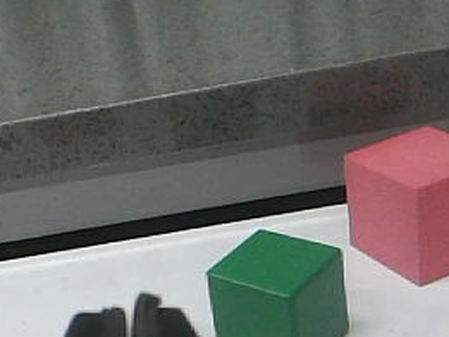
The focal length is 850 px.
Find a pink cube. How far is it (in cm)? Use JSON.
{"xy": [425, 189], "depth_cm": 43.6}
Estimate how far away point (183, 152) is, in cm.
53.4
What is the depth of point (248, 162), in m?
0.545
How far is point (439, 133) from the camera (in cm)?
48.5
